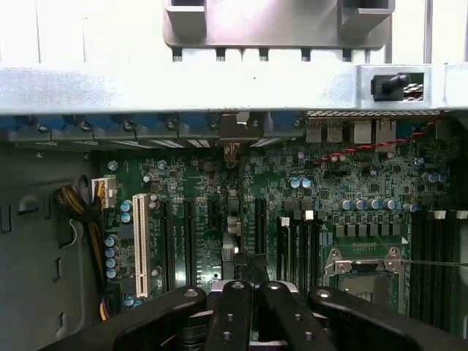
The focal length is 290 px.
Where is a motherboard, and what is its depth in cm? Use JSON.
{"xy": [329, 222], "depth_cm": 25.4}
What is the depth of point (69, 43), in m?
0.248
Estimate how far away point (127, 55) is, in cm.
25.2
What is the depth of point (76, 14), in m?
0.248
